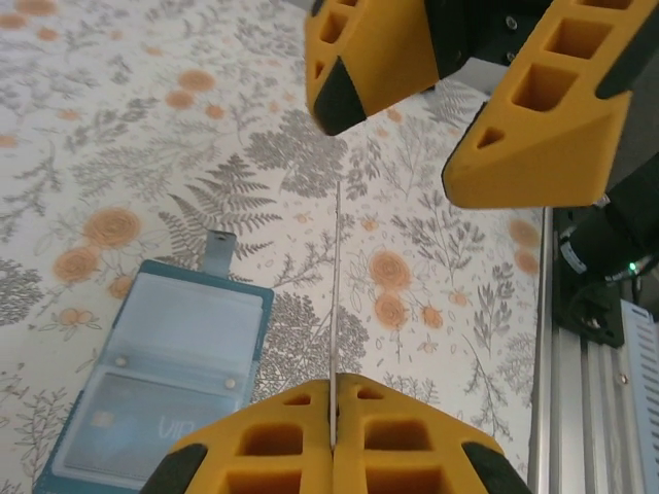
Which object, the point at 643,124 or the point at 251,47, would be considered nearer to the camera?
the point at 643,124

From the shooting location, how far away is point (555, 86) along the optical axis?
0.091 m

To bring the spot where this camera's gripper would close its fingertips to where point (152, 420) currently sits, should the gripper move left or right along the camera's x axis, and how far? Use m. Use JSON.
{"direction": "left", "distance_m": 0.108}

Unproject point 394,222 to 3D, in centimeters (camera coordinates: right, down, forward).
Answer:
(7.0, -2.4, 40.6)

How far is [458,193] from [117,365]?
247mm

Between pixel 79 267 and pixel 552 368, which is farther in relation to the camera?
pixel 552 368

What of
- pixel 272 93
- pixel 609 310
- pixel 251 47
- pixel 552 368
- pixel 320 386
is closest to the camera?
pixel 320 386

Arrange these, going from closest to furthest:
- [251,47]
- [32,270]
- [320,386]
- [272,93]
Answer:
[320,386] < [32,270] < [272,93] < [251,47]

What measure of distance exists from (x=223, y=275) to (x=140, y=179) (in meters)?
0.124

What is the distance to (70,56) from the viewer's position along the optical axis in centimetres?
42.7

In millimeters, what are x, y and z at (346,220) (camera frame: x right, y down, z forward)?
(20, -26, 391)

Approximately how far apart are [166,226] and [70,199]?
0.264 feet

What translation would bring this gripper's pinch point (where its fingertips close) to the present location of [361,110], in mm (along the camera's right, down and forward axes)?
(11, -83, 50)

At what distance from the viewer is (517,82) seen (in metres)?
0.092

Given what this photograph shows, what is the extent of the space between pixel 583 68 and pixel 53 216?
35.7cm

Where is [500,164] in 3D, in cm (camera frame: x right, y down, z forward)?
(4.0, -1.9, 9.3)

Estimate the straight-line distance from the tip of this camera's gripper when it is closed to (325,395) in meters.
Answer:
0.014

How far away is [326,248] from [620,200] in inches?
10.42

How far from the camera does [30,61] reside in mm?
409

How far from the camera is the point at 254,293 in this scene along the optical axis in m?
0.317

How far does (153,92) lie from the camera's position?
0.427 m

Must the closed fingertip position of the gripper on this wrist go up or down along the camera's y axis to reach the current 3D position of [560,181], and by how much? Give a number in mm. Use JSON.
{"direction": "up", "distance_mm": 51}

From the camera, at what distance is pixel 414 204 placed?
0.428m

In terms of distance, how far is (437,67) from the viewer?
160 mm

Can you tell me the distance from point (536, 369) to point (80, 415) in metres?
0.349

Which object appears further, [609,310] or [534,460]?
[609,310]

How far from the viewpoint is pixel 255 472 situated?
0.192 feet
